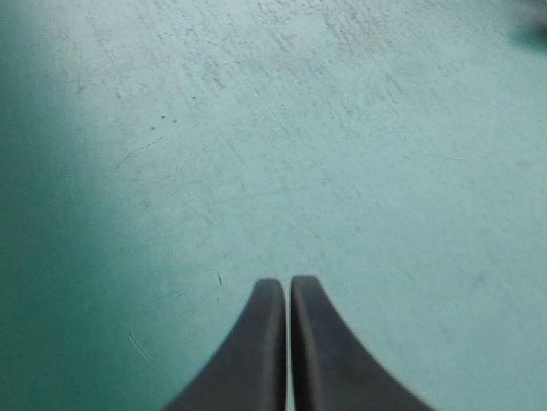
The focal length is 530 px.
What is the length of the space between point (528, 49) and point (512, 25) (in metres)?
0.036

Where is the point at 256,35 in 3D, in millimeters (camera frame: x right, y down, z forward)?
(-15, -148, 454)

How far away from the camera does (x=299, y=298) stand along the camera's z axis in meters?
0.105

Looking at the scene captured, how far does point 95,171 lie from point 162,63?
0.402ft

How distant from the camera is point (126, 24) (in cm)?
47.2

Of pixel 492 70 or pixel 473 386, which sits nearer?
pixel 473 386

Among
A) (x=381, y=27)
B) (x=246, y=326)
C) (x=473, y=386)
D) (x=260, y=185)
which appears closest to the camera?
(x=246, y=326)

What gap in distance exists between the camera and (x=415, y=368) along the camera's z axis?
0.884 feet

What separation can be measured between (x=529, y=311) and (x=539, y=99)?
0.179 meters

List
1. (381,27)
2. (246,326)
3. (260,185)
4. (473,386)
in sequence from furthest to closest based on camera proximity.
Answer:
1. (381,27)
2. (260,185)
3. (473,386)
4. (246,326)

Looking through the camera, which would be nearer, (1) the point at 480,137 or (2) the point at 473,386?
(2) the point at 473,386

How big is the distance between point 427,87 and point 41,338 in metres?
0.312

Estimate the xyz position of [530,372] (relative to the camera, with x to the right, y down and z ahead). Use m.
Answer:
(0.127, 0.082, 0.266)

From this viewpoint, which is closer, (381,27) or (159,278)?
(159,278)

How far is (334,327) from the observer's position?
94mm

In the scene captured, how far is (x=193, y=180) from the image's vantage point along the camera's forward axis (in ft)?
1.156

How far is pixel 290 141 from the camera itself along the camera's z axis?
1.218ft

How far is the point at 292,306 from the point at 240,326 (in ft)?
0.039

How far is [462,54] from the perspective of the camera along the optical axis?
42.5 cm

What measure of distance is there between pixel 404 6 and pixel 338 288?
298 millimetres

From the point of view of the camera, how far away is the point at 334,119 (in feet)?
1.261

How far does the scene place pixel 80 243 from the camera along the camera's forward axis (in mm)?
325

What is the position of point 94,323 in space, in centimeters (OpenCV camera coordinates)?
(-9.7, 6.4, 29.2)
